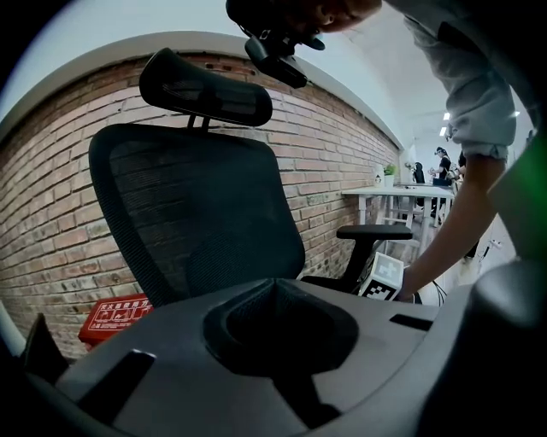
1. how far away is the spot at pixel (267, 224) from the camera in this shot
approx. 39.3 cm
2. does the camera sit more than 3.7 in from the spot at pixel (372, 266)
yep
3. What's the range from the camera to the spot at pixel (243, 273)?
approx. 29.2 cm
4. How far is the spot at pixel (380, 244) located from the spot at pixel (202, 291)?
approx. 191.1 cm
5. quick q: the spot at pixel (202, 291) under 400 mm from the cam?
yep
